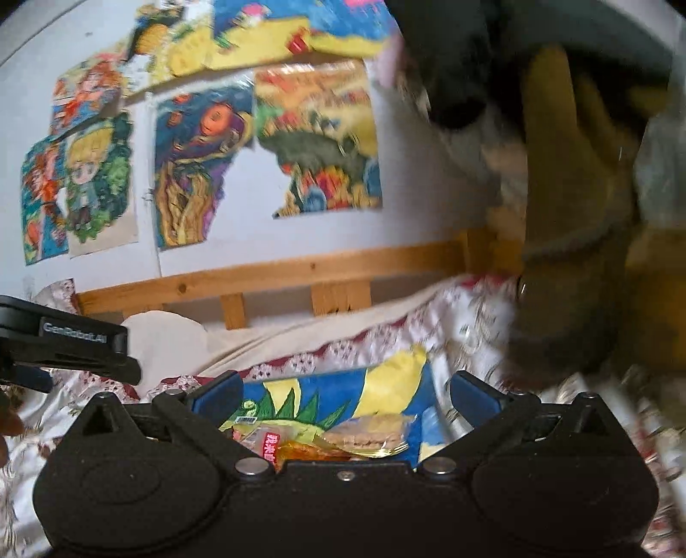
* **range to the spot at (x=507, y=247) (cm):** 54.2
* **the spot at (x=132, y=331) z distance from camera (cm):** 52.8
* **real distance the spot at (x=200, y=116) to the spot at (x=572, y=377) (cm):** 81.0
